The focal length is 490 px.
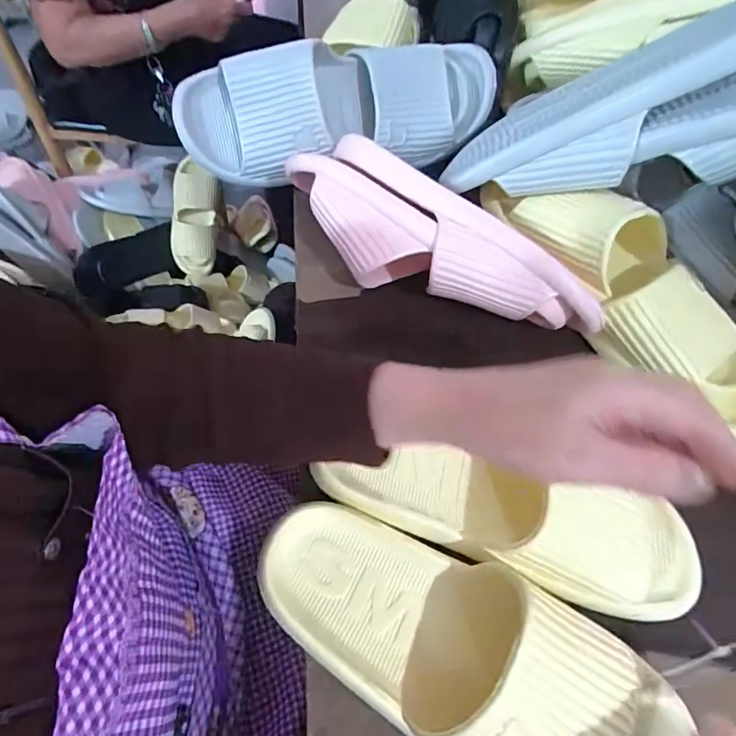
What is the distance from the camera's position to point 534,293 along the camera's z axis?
0.38 metres

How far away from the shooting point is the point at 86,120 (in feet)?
3.23

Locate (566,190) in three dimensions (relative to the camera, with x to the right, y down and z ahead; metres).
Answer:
(0.165, -0.152, 0.421)

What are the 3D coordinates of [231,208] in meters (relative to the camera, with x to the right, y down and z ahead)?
(-0.424, -0.497, 1.453)

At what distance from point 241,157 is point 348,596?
0.39m

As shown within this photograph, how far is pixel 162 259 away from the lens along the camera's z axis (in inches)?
45.61

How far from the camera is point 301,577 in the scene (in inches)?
12.92

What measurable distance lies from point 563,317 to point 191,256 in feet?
3.27

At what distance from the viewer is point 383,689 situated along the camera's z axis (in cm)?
30.5

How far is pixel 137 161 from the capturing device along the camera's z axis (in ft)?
4.77

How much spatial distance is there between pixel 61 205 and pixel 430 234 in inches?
42.10

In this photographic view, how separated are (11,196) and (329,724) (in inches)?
47.06

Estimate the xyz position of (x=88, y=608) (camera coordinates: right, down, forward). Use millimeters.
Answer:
(-115, 97, 199)

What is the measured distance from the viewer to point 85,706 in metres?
0.19

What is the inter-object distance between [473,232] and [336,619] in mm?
287

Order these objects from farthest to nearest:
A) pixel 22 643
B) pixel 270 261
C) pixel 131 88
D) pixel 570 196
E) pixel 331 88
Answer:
pixel 270 261 → pixel 131 88 → pixel 331 88 → pixel 570 196 → pixel 22 643

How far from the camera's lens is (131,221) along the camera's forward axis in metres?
1.15

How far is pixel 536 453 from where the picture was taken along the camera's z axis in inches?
9.28

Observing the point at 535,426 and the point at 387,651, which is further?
the point at 387,651

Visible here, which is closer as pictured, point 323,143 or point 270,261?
point 323,143

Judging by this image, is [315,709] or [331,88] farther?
[331,88]

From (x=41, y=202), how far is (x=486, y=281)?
1.12m

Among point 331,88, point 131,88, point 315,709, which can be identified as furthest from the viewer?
point 131,88
